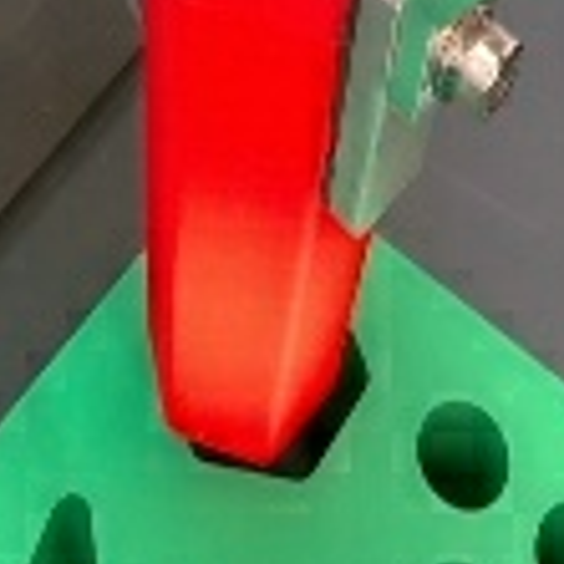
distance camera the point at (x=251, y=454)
Looks like 19.0 cm.
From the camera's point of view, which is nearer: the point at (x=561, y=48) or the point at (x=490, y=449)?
The point at (x=490, y=449), it seems.
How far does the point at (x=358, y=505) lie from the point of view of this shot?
Roughly 19.2 cm.
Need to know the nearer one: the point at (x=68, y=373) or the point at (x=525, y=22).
The point at (x=68, y=373), I think.
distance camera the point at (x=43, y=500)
Approximately 19.1 cm.
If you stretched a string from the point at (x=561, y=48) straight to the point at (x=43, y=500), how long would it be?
I get 25.0 cm.
